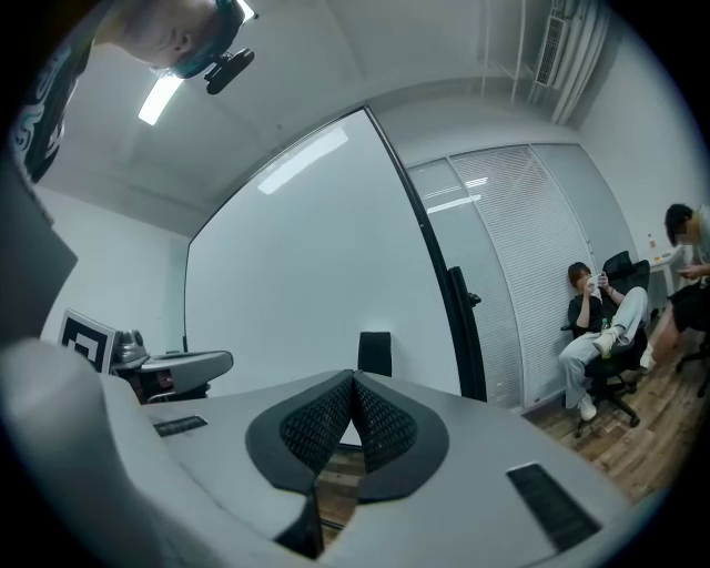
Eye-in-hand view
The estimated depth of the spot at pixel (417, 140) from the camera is 1.438 m.
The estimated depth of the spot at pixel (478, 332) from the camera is 1.049 m.
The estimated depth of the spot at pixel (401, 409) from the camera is 0.060 m.
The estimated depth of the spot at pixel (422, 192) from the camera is 1.356 m.
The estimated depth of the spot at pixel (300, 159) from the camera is 0.439 m.
